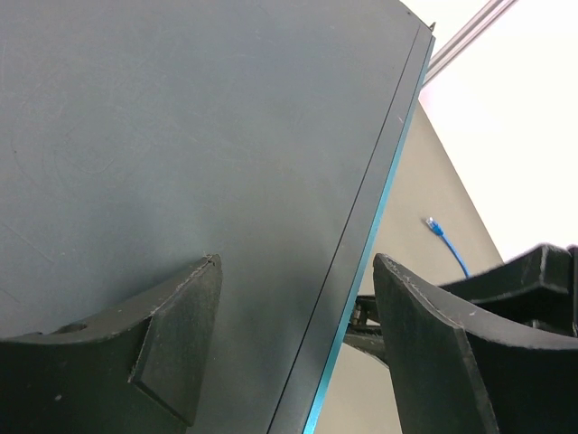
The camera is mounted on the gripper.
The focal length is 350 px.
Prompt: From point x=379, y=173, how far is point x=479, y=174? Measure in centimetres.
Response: 70.4 centimetres.

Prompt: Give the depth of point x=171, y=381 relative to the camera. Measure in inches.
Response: 3.7 inches.

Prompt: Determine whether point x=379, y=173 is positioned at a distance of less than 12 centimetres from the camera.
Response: No.

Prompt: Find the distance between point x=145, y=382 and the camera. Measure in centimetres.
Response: 7.9 centimetres.

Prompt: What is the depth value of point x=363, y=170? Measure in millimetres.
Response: 218 millimetres.

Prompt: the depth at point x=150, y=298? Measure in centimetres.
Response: 9.7 centimetres.

